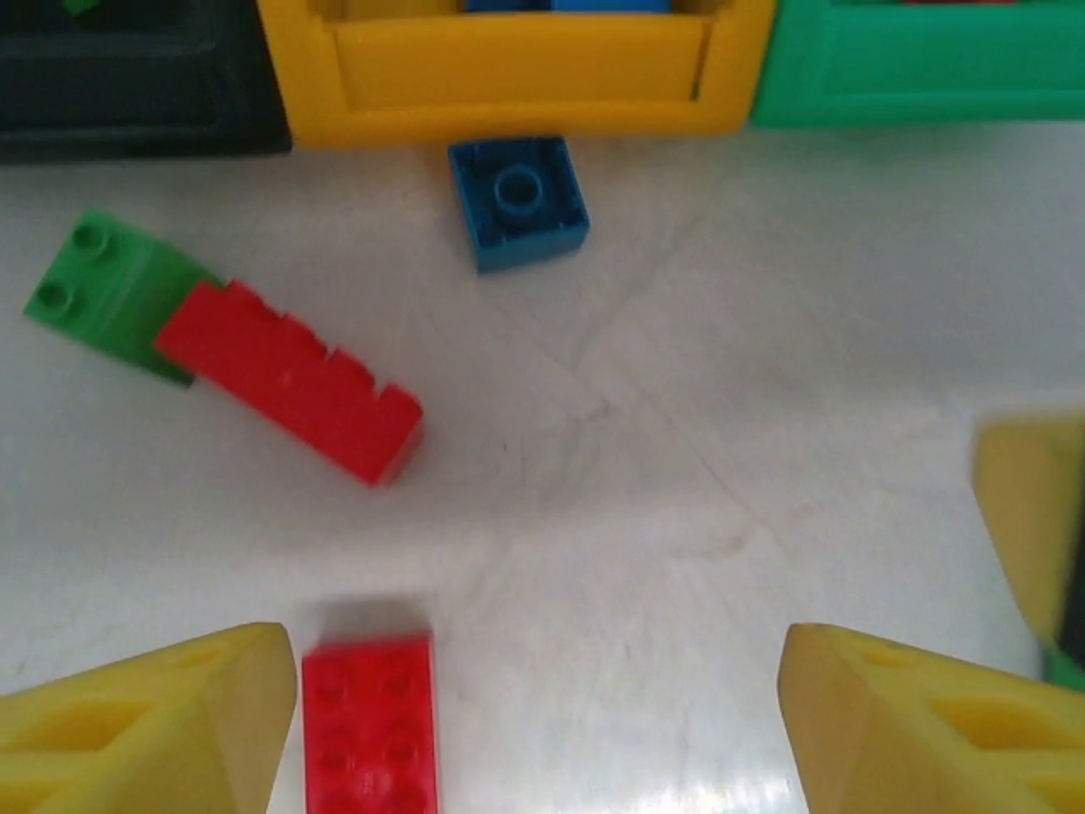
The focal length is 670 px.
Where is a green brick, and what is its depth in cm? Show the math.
Pixel: (114, 284)
Edge pixels: (105, 351), (157, 241)
Size in pixels = √((157 - 105)² + (351 - 241)²) = 122 px
Real size ≈ 3.0 cm
Distance from the camera = focal length × real size / size in pixels = 670 × 3.0 / 122 = 16.5 cm
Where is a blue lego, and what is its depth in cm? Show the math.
Pixel: (526, 212)
Edge pixels: (506, 142), (537, 260)
Size in pixels = √((537 - 506)² + (260 - 142)²) = 122 px
Real size ≈ 3.3 cm
Distance from the camera = focal length × real size / size in pixels = 670 × 3.3 / 122 = 18.1 cm
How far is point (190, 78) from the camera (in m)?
0.157
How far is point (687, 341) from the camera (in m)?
0.202
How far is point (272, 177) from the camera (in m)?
0.198
